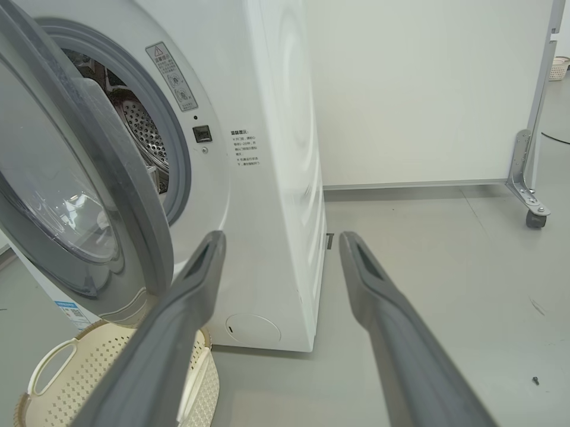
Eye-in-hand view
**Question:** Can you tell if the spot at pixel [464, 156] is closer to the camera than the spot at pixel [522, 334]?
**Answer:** No.

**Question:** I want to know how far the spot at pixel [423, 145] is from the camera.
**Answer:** 909 mm.

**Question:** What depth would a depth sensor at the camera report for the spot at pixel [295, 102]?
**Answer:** 476 mm.

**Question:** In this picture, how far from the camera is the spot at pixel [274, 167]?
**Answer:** 371 mm.

